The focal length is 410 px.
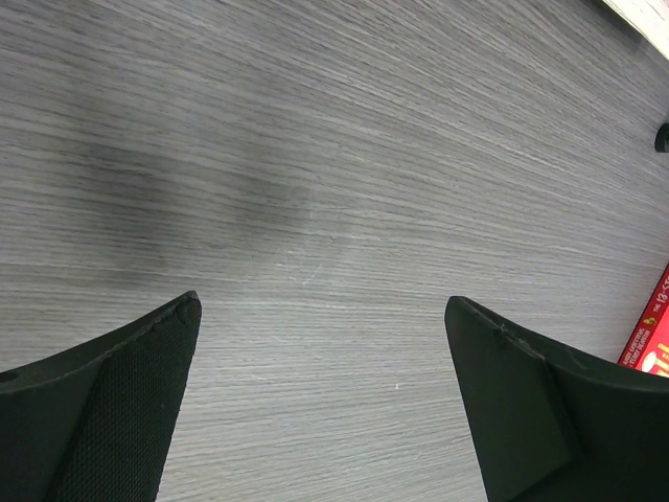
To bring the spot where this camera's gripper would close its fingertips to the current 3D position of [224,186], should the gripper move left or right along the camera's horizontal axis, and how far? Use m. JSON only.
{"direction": "left", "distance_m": 0.041}

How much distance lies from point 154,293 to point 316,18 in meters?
0.13

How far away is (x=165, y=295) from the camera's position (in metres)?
0.17

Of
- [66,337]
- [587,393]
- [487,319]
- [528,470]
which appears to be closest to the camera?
[587,393]

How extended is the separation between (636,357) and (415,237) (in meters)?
0.33

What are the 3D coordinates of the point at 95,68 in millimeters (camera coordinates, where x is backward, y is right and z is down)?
(-133, -79, -61)

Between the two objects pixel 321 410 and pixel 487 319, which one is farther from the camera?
pixel 321 410

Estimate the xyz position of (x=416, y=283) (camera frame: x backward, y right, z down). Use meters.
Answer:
(-0.235, 0.046, 0.017)

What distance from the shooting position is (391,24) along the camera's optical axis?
0.18m

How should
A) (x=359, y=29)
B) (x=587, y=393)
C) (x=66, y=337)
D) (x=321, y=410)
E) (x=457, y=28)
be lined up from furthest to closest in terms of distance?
(x=321, y=410) > (x=457, y=28) > (x=359, y=29) > (x=66, y=337) > (x=587, y=393)

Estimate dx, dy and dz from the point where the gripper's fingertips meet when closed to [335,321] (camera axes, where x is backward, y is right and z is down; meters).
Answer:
(-0.064, 0.003, 0.017)

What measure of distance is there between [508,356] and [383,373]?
14.9 centimetres

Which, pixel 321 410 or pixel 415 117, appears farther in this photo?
pixel 321 410

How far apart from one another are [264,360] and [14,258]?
10.8cm

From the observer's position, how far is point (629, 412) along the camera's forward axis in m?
0.06

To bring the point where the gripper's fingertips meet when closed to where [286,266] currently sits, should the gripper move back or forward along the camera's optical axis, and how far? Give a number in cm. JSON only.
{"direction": "forward", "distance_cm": 4.1}

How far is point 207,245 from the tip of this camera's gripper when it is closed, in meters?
0.06

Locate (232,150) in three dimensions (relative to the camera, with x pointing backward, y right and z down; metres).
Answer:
(-0.163, -0.041, -0.041)

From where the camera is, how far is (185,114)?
15.0 centimetres

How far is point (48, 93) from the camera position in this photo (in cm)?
12.9

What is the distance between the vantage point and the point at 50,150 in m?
0.13

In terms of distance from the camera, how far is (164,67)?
0.14 metres

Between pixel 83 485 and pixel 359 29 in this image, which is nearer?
pixel 83 485

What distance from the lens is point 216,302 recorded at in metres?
0.18

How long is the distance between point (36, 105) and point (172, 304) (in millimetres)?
76

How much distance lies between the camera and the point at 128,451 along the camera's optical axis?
0.10 meters

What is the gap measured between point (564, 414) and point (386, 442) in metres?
0.21
